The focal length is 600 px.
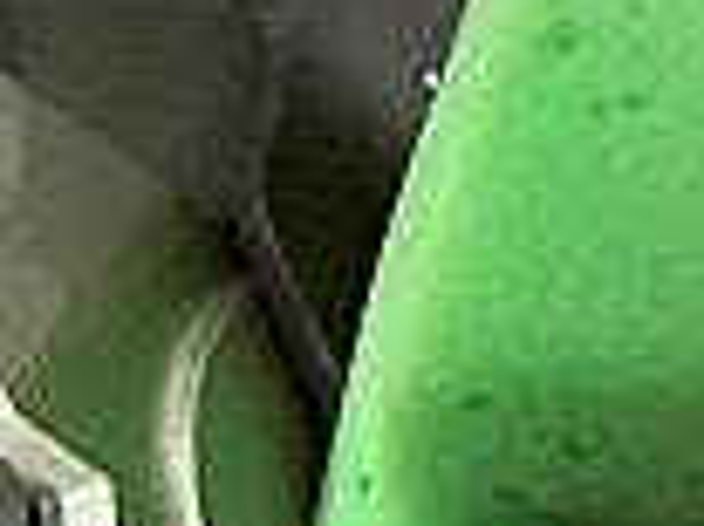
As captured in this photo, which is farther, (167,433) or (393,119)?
(393,119)

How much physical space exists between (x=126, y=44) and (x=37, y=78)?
6.9 cm

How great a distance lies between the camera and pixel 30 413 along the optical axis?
0.379 feet

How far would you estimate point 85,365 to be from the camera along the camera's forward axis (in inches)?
4.95

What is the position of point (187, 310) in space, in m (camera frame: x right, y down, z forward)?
(-0.039, 0.011, 0.147)

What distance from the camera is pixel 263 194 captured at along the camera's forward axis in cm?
15.6

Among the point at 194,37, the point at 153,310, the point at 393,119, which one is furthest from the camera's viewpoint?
the point at 194,37

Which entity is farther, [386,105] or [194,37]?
[194,37]

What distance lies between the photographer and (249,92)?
230 mm

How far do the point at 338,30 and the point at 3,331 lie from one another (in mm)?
125

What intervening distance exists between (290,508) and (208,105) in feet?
0.527

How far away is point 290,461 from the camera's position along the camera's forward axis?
0.493ft

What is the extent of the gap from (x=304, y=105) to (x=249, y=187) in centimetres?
3.2

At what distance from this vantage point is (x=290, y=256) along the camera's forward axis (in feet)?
0.508

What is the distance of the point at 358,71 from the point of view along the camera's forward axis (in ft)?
0.596

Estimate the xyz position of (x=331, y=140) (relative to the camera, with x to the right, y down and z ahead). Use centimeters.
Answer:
(-0.6, -3.6, 17.6)

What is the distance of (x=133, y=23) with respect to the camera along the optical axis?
0.866ft

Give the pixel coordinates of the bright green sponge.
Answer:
(673, 242)
